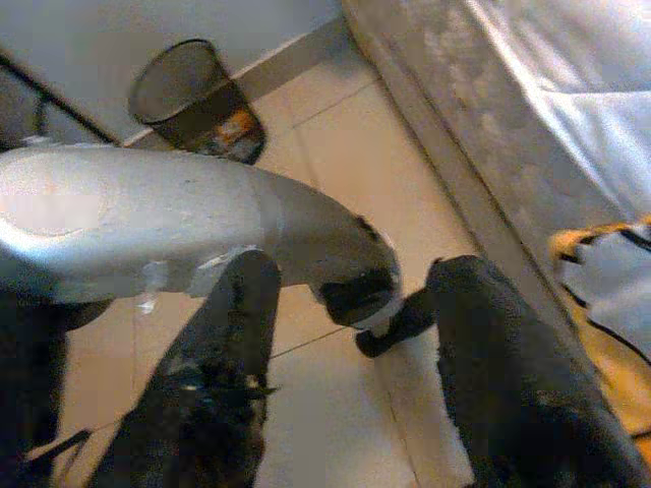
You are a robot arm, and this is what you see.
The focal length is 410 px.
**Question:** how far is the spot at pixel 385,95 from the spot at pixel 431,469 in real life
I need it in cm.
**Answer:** 77 cm

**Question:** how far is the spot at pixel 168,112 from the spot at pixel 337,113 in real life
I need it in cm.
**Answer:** 42 cm

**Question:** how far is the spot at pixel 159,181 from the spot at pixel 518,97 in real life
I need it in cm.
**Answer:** 24 cm

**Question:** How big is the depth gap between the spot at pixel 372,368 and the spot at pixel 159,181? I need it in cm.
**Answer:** 51 cm

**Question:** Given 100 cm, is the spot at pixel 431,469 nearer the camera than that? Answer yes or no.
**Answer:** Yes

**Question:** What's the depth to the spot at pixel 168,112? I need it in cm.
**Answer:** 101 cm

